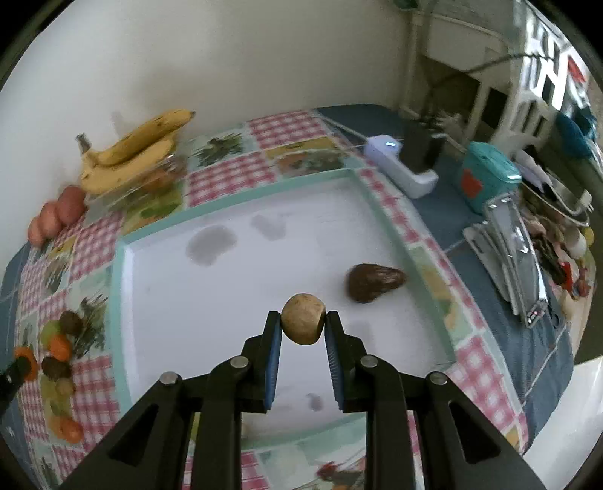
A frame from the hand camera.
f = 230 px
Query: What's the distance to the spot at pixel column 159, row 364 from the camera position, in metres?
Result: 0.174
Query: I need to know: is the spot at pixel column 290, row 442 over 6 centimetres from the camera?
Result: Yes.
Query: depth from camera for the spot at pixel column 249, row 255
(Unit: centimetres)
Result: 22.9
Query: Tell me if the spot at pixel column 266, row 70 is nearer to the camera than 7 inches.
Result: No.
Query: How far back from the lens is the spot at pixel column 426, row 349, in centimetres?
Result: 17.7
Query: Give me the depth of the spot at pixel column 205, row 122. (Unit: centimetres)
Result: 36.7
